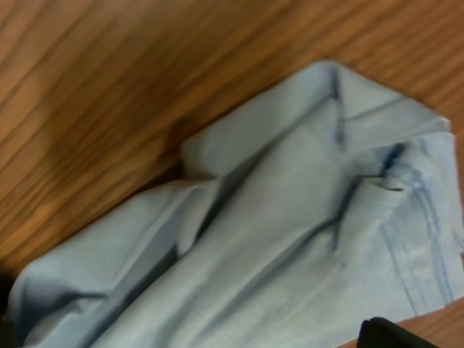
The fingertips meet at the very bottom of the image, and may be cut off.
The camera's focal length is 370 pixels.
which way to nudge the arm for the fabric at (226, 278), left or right Right
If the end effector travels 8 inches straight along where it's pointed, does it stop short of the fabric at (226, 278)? No
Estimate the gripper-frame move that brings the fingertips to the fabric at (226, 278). Right 0.8 inches / down 1.8 inches / forward 3.4 inches
